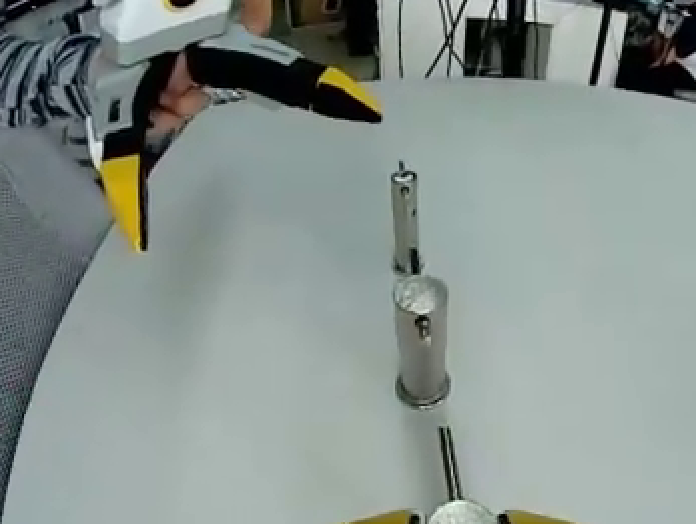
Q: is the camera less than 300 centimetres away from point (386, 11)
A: Yes
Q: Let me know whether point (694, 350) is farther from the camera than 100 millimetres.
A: Yes
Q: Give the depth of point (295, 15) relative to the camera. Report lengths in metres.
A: Approx. 4.391 metres
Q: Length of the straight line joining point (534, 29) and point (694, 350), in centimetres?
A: Approx. 203.2 centimetres
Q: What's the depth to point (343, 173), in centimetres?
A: Approx. 35.4 centimetres
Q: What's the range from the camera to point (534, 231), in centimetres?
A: Approx. 26.9 centimetres
